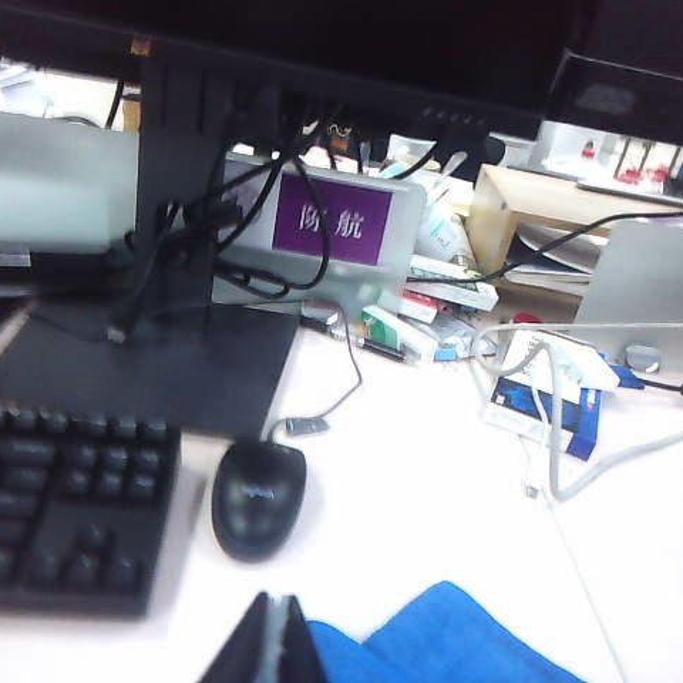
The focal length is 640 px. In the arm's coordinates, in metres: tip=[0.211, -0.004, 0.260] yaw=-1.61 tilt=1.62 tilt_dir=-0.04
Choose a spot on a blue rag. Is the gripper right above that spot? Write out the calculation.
Blue rag: pixel (443, 639)
Where the gripper would land: below the image
Gap right in the image ≈ 0.103 m
Gap up in the image ≈ 0.192 m
Image right, in the arm's axes = (cos(yaw), sin(yaw)) = (cos(-1.61), sin(-1.61)) = (-0.039, -0.999)
Image up, in the arm's axes = (-sin(yaw), cos(yaw)) = (0.999, -0.039)
Move = gap right × image right + gap up × image up = 0.103 × (-0.039, -0.999) + 0.192 × (0.999, -0.039) = (0.188, -0.110) m
New position = tip + move = (0.211, -0.004) + (0.188, -0.110) = (0.399, -0.114) m
Length of the move = √(0.188² + (-0.110)²) = 0.218 m
Lined up (within 0.02 m)? 0.218 ≥ 0.02, so no
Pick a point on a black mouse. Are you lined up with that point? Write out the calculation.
Black mouse: pixel (259, 484)
Where the gripper would land: below the image
Gap right in the image ≈ -0.017 m
Gap up in the image ≈ 0.270 m
Image right, in the arm's axes = (cos(yaw), sin(yaw)) = (cos(-1.61), sin(-1.61)) = (-0.039, -0.999)
Image up, in the arm's axes = (-sin(yaw), cos(yaw)) = (0.999, -0.039)
Move = gap right × image right + gap up × image up = -0.017 × (-0.039, -0.999) + 0.270 × (0.999, -0.039) = (0.270, 0.006) m
New position = tip + move = (0.211, -0.004) + (0.270, 0.006) = (0.481, 0.002) m
Length of the move = √(0.270² + 0.006²) = 0.270 m
Lined up (within 0.02 m)? 0.270 ≥ 0.02, so no
